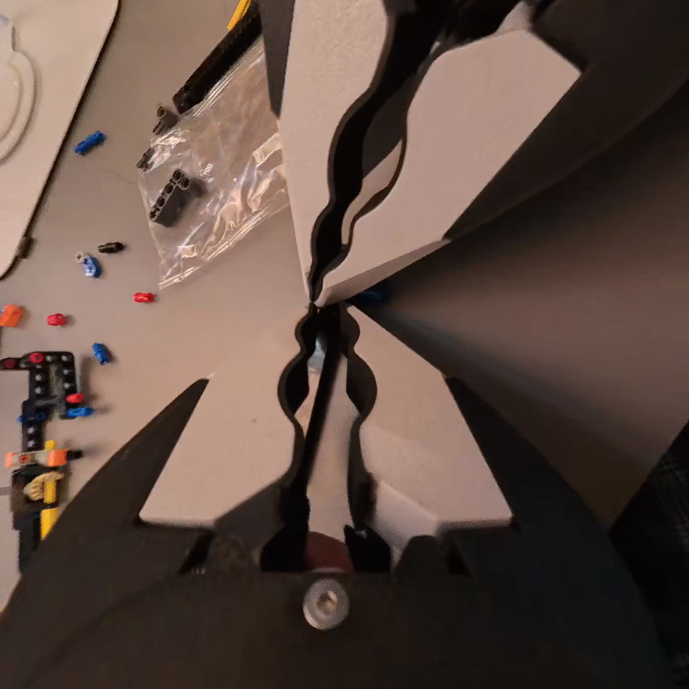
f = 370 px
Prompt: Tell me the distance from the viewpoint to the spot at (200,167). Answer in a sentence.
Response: Judging by eye, the spot at (200,167) is 19.4 cm from the camera.

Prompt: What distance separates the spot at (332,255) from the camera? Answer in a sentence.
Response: The spot at (332,255) has a depth from the camera of 13.3 cm.

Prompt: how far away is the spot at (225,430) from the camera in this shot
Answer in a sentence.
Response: The distance from the camera to the spot at (225,430) is 7.9 cm.

